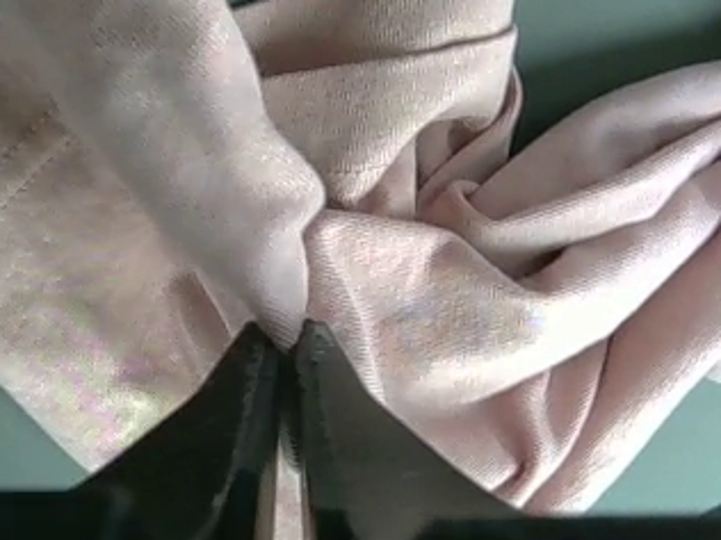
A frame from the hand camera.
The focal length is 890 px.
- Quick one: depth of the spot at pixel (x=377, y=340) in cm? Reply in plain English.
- About 17.6 centimetres from the camera.
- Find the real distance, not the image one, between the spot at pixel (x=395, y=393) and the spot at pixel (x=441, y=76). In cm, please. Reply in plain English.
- My estimate is 6.3 centimetres.
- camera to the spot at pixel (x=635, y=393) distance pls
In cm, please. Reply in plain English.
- Somewhere near 21.6 centimetres.
